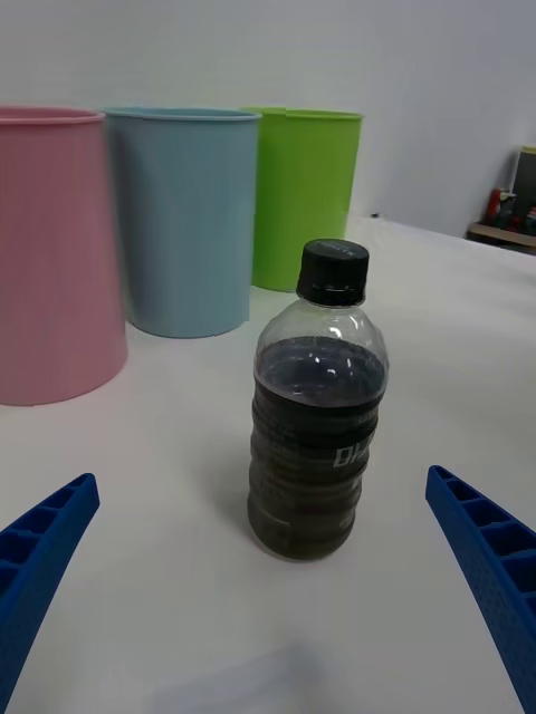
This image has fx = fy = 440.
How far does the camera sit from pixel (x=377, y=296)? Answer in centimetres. 62.2
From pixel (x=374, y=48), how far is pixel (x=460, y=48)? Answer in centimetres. 34.3
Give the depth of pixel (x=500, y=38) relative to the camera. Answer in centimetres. 108.7
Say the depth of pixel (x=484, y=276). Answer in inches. 28.0
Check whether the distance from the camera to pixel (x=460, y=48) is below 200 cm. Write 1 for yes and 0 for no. 1
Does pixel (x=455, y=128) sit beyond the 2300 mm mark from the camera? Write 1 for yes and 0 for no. 0
